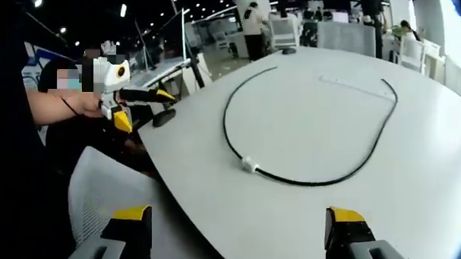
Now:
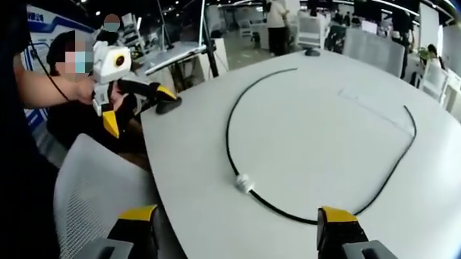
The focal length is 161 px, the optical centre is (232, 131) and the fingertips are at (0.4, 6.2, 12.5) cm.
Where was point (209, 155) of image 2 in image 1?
[211, 149]
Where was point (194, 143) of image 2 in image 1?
[195, 142]
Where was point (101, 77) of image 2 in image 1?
[106, 86]
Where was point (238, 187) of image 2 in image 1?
[244, 169]
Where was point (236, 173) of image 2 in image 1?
[240, 157]
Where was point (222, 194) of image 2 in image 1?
[231, 177]
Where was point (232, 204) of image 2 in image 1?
[241, 184]
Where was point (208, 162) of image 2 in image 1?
[212, 154]
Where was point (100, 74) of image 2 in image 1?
[105, 84]
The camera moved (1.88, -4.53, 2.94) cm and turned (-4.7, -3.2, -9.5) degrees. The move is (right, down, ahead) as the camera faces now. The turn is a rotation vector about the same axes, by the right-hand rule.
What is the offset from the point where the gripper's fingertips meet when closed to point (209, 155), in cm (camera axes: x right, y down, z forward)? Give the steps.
In image 1: (211, 149)
Lens distortion: small
With the camera's turn undone = (211, 149) rotated by (4.7, 3.2, 9.5) degrees = (219, 133)
Shift in y = 133 - 155 = -22 px
Pixels from centre = 133 - 131 = 2 px
Depth = (focal length * move down - pixels from centre * move ahead) / shift = (161 * (-4.53) - 2 * 2.94) / (-22) = (-729.33 - 5.88) / (-22) = -735.21 / (-22) = 33.4 cm
Right of the camera = (x - centre x) * depth / focal length = (209 - 232) * 33.4 / 161 = -4.8 cm
Down from the camera = (y - centre y) * depth / focal length = (155 - 131) * 33.4 / 161 = 5.0 cm
From the fingertips = (right, down, depth) - fingertips = (-4.8, 5.0, 33.4) - (0.4, 6.2, 12.5) = (-5.2, -1.2, 20.9) cm
Between the fingers? no
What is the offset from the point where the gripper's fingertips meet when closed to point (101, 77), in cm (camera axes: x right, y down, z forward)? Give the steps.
In image 1: (106, 86)
Lens distortion: too large to triangulate
Depth by eye ≈ 18.2 cm
Right of the camera ≈ -21.0 cm
Down from the camera ≈ -8.7 cm
From the fingertips = (right, down, depth) - fingertips = (-21.0, -8.7, 18.2) - (0.4, 6.2, 12.5) = (-21.4, -14.9, 5.7) cm
Between the fingers? no
